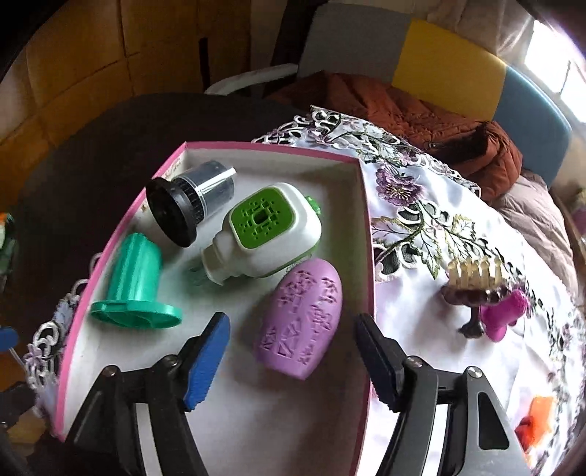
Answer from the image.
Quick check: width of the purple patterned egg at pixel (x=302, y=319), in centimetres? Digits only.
4.0
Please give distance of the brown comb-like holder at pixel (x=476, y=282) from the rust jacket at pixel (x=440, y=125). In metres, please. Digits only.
0.524
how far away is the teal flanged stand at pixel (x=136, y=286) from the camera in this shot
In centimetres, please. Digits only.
11.4
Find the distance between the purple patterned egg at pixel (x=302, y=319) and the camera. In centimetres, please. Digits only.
11.8
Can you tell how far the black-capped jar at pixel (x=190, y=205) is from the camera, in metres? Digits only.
0.135
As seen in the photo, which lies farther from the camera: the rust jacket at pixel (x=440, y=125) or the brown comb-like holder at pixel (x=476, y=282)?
rust jacket
